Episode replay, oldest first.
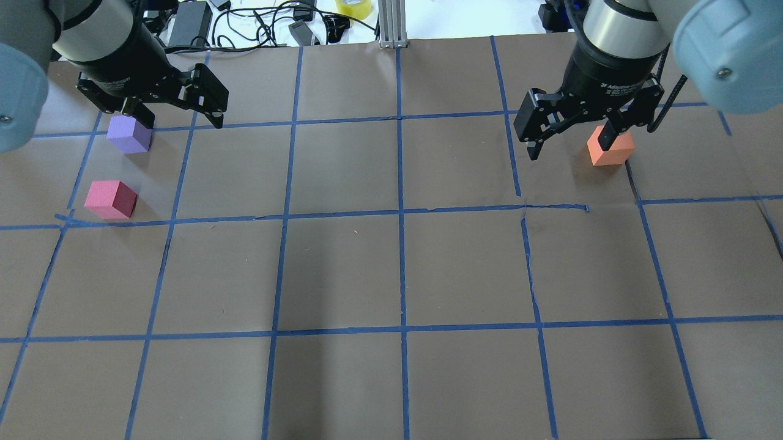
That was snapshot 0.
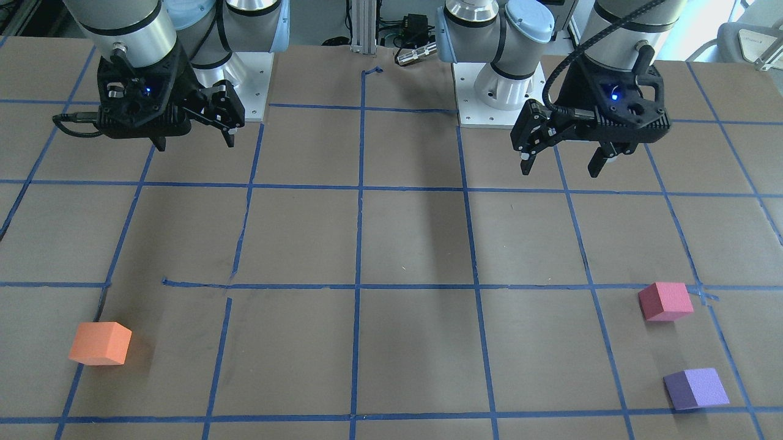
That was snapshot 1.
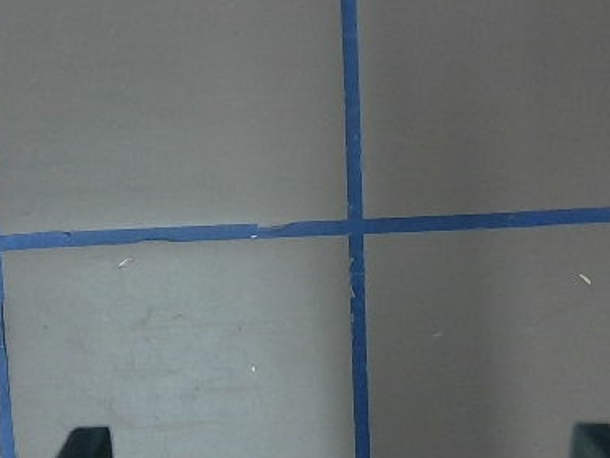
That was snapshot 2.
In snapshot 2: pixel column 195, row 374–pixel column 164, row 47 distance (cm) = 21.4
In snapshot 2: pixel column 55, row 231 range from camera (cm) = 49.8
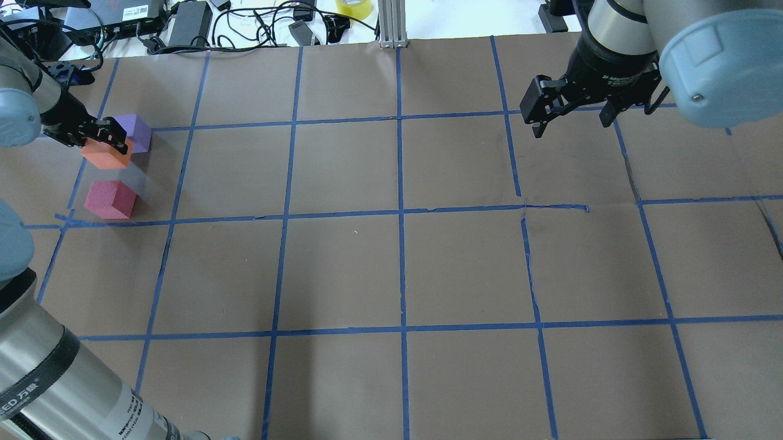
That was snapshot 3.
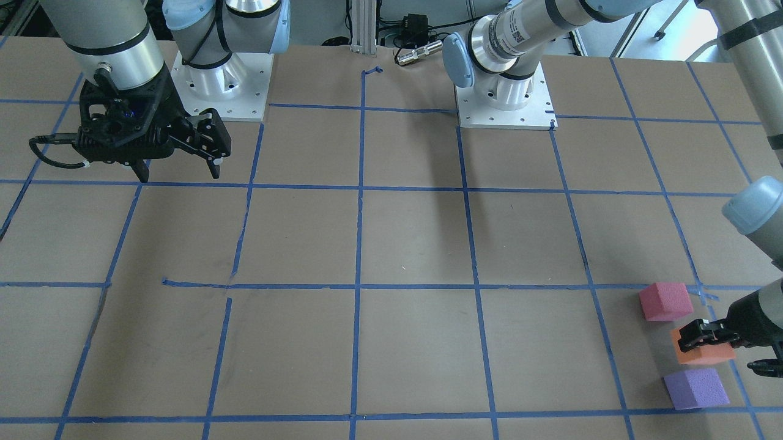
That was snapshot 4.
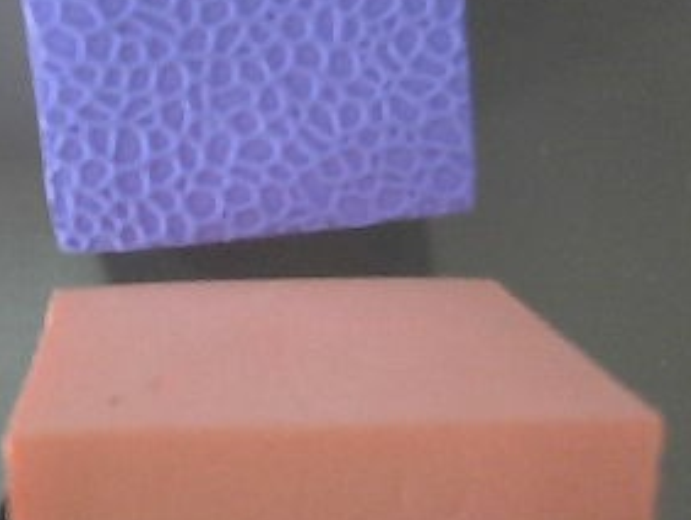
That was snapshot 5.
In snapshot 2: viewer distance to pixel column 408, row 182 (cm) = 49.4
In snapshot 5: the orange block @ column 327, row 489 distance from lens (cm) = 11.3
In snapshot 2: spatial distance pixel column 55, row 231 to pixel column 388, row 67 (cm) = 24.1
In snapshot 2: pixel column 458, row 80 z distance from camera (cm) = 48.9
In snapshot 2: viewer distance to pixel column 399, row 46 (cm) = 48.8
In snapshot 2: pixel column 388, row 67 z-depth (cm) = 48.9
